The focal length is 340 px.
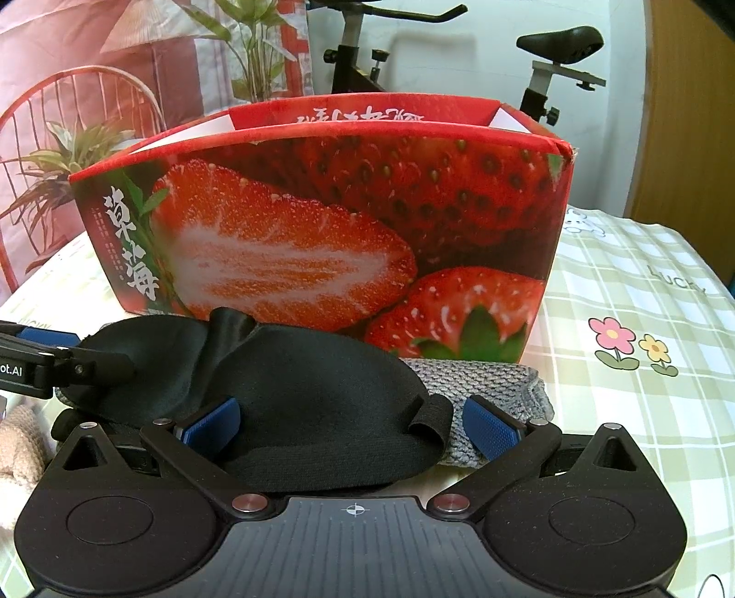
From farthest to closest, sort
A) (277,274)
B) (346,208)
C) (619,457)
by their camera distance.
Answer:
(277,274) → (346,208) → (619,457)

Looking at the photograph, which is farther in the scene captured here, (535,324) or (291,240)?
(535,324)

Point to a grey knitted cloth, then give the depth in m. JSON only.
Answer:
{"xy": [486, 376], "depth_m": 0.150}

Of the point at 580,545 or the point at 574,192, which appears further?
the point at 574,192

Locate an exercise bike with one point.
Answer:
(560, 41)

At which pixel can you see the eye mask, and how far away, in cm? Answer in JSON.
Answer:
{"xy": [317, 405], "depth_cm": 12.9}

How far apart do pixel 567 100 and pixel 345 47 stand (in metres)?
0.749

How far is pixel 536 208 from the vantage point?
0.112 metres

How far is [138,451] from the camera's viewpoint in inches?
2.87

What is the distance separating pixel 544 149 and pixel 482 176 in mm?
27

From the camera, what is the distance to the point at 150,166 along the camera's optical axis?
14.7 cm

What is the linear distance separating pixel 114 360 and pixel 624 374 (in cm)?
31.2

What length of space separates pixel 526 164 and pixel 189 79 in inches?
30.51

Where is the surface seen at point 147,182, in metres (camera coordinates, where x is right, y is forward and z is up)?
(-0.114, 0.156, 0.077)

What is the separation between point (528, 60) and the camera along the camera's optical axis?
2.546 feet

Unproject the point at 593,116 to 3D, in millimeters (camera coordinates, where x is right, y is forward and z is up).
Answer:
(804, 771, 680)

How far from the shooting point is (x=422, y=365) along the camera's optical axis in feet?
0.543

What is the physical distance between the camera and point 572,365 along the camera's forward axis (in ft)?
0.585

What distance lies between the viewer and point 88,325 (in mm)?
246

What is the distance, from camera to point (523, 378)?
144 millimetres
